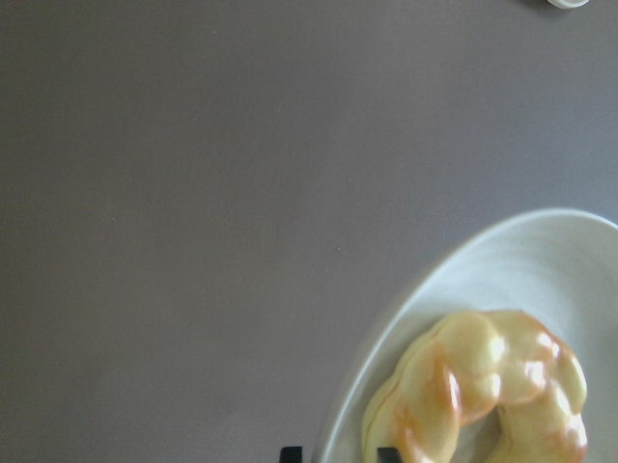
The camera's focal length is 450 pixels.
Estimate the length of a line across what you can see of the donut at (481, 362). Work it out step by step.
Real size: about 8.3 cm
Opposite edges: (380, 386), (585, 386)
Apparent size = 585 - 380 = 205 px
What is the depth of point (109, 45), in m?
0.285
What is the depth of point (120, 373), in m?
0.304
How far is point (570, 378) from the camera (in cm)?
17.8
